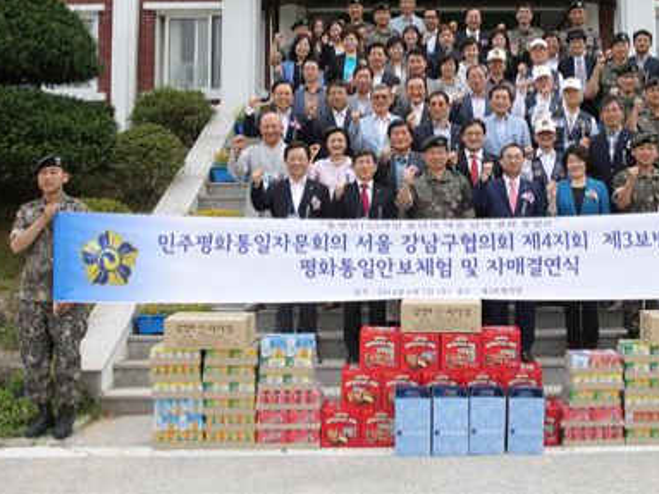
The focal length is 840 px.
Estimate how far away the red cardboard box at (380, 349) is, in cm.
589.3
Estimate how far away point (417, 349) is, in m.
5.895
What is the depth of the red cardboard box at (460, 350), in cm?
588.7
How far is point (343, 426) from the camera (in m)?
5.852
